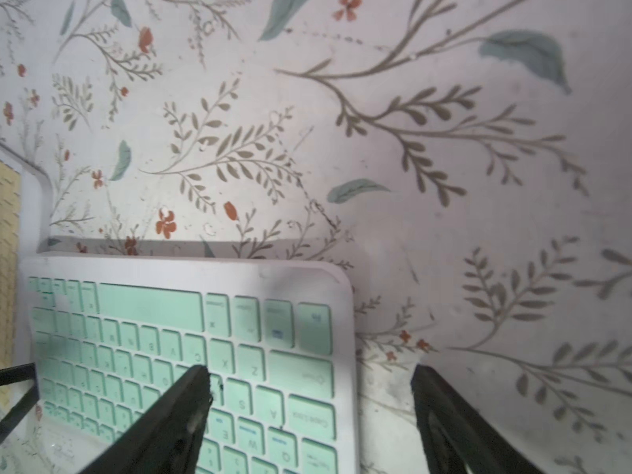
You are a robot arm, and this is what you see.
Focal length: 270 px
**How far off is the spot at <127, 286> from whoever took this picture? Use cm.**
13.8 centimetres

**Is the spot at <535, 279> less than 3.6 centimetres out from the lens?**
no

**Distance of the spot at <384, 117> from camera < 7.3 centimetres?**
no

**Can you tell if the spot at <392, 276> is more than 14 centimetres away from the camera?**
no

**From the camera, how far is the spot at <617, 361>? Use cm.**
8.0 centimetres

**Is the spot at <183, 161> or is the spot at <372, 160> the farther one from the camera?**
the spot at <183, 161>

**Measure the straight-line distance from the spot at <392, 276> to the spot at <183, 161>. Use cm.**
11.9 centimetres

